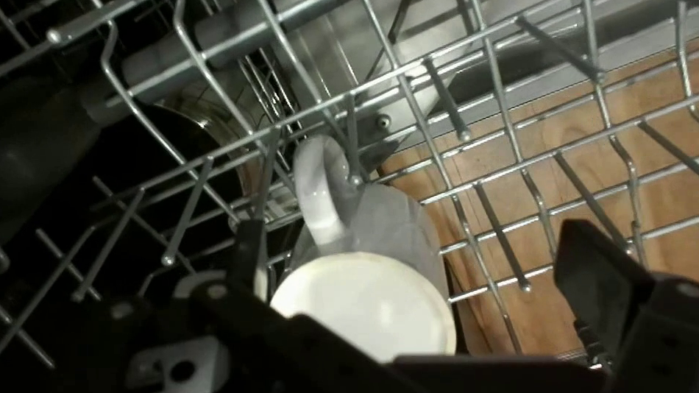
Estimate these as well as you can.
- What's the range from the camera to the mug at <373, 307>, in m? No need to be exact. Answer in JSON.
- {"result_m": 0.22}
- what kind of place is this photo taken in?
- inside a dishwasher rack
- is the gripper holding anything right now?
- no, nothing
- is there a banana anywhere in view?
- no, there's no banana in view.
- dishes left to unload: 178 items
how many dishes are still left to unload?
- 178 items
